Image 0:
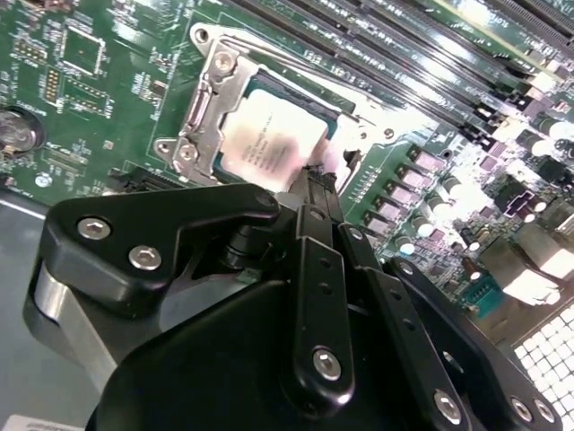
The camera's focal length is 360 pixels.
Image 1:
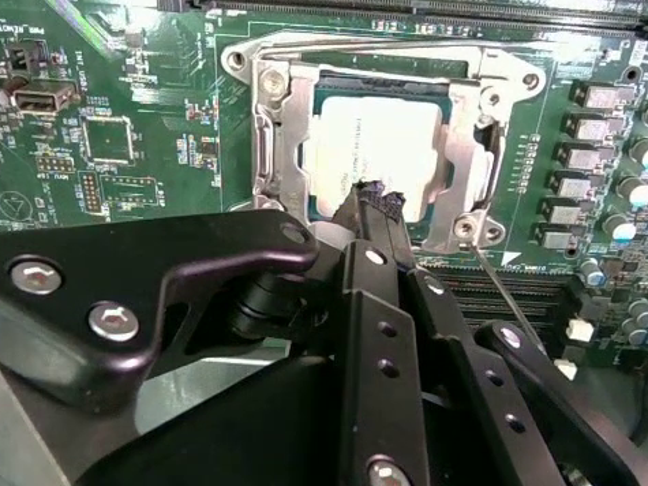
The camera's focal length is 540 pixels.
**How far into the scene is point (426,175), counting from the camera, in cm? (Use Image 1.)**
Its depth is about 18.1 centimetres.

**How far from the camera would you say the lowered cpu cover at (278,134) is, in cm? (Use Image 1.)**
I'd estimate 17.9 centimetres.

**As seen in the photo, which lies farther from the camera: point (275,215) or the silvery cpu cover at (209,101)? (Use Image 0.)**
The silvery cpu cover at (209,101) is more distant.

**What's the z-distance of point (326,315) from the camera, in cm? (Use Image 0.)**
I'd say 7.5 centimetres.

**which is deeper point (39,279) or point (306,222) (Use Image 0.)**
Point (306,222) is the farther one.

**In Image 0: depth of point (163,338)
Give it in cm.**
Estimated at 6.5 centimetres.

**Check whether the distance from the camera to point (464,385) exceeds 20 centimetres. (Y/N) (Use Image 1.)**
N

